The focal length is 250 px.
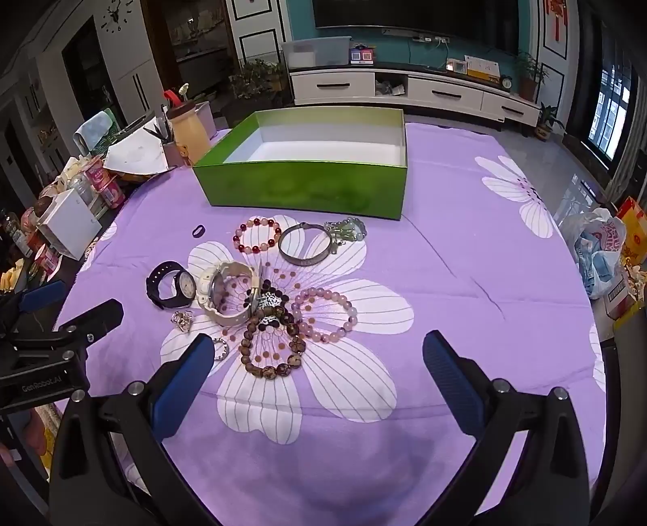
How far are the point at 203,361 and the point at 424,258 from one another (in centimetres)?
23.2

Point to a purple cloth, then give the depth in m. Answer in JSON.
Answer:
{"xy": [465, 283], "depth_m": 0.226}

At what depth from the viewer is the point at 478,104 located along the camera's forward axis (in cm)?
131.7

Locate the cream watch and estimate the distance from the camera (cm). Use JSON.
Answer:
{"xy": [227, 297], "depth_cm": 24.8}

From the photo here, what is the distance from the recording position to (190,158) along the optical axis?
43.5 cm

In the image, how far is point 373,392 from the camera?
0.178 metres

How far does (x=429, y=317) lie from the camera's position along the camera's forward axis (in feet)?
0.690

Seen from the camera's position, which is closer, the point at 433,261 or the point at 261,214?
the point at 433,261

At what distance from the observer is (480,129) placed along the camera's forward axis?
1.443 metres

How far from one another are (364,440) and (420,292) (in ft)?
0.478

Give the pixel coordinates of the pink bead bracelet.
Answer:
(326,314)

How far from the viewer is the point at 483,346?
0.604ft

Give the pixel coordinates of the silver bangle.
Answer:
(304,244)

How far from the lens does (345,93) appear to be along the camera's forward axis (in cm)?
151.4

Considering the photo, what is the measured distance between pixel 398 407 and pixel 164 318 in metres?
0.255

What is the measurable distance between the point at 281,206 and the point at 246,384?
8.72 inches

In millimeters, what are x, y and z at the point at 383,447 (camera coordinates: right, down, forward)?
(49, 141, 148)

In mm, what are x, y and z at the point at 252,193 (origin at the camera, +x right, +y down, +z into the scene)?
(-88, -92, 311)

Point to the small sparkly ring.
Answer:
(220, 349)

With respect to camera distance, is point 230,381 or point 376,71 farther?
point 376,71

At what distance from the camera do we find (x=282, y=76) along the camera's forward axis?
155.3 centimetres

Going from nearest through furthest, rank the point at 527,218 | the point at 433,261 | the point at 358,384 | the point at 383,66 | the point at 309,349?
the point at 358,384
the point at 309,349
the point at 433,261
the point at 527,218
the point at 383,66

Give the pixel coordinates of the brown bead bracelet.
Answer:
[269,350]
